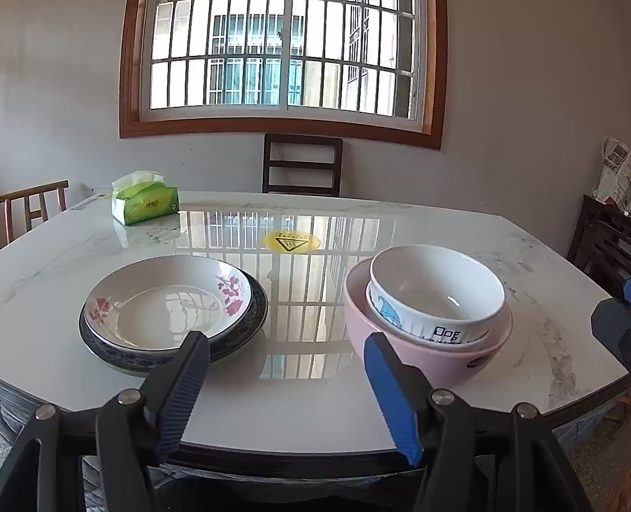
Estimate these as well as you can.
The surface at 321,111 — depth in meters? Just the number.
1.33

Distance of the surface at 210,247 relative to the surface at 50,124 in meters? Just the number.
1.46

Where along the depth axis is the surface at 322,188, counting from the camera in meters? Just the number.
1.36

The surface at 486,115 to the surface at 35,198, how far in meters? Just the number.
2.39

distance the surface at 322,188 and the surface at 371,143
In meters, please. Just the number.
0.31

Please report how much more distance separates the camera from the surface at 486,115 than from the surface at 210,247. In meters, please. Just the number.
0.84

